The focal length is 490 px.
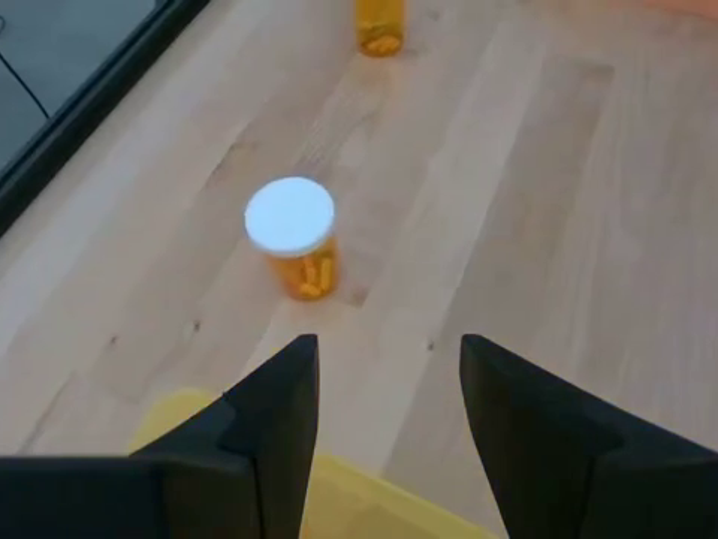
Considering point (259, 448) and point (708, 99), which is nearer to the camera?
point (259, 448)

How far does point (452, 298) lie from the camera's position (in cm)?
28.3

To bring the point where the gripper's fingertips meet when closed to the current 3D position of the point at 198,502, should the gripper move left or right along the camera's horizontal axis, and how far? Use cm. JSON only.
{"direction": "left", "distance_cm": 2.2}

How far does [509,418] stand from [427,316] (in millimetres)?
199

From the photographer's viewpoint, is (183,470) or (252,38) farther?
(252,38)

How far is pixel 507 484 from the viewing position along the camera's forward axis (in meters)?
0.082

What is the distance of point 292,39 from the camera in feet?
1.318

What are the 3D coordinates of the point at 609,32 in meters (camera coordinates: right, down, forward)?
(0.194, -0.184, 0.379)

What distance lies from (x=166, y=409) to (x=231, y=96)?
0.860 ft

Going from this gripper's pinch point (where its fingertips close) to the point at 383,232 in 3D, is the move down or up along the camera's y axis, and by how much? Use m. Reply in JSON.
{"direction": "up", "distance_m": 0.043}

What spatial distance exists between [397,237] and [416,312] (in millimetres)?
52

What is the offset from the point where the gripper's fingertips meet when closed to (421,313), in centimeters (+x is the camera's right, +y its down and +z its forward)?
(2.8, 0.5, 17.1)

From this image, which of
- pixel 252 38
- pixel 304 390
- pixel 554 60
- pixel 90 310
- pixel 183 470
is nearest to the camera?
pixel 183 470

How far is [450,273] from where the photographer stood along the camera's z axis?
11.46 inches

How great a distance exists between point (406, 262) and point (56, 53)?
6.544ft

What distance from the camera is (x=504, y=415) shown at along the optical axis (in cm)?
8.2

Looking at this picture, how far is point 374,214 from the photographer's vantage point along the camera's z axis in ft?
1.031

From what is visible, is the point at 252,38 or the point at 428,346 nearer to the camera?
the point at 428,346

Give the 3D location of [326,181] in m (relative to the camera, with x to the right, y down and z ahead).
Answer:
(-0.022, -0.059, 0.330)

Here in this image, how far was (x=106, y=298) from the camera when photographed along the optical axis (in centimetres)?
29.9

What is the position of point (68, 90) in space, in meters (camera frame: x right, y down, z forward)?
(-0.998, -0.613, 1.629)

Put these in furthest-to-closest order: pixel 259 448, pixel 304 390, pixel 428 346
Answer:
pixel 428 346
pixel 304 390
pixel 259 448

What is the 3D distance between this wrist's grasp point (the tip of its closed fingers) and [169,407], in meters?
0.131

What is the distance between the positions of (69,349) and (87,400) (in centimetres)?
3.6

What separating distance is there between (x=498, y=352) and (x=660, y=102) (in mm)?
335

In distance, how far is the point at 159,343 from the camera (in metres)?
0.283

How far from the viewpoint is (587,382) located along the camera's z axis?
256 millimetres
